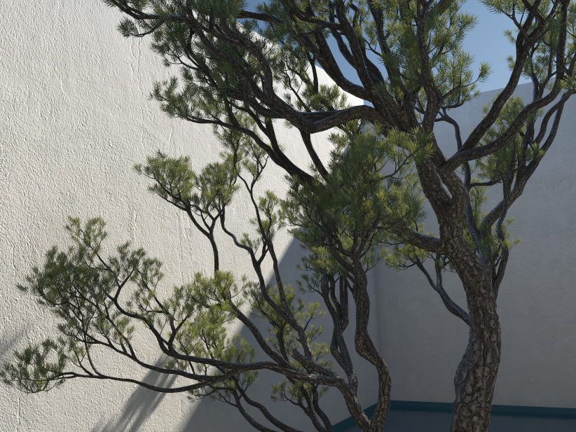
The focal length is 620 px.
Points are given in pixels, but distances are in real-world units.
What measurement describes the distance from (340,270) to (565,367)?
346cm

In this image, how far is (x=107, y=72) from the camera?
331cm

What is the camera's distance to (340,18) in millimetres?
2224

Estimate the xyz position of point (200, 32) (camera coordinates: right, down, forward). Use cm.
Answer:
(-29, -60, 210)

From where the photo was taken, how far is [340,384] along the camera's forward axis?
9.23 ft

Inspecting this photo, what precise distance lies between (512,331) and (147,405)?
3.36m

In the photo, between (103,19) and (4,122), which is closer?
(4,122)

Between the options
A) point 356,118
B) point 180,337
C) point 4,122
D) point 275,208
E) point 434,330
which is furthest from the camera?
point 434,330

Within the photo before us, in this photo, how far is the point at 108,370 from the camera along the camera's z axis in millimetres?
3048

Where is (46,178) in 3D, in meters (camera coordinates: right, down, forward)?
(-1.11, -0.17, 2.90)

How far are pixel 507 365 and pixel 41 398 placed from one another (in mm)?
3964

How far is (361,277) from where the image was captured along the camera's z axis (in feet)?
7.43

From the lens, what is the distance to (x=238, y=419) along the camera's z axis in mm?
3887

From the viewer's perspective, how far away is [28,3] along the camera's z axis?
294 centimetres

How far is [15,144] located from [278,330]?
61.4 inches

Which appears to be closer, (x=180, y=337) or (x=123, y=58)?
(x=180, y=337)

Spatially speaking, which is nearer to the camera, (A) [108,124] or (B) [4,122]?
(B) [4,122]

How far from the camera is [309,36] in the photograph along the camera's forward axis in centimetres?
271

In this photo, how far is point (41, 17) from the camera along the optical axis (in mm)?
2997

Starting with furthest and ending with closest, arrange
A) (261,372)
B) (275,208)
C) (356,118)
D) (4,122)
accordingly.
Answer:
(275,208) > (261,372) > (4,122) > (356,118)

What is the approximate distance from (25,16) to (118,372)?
1727 millimetres

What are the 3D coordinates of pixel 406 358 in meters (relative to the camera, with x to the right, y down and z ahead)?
(1.12, 1.34, 5.74)

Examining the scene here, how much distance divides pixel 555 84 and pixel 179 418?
2.72m
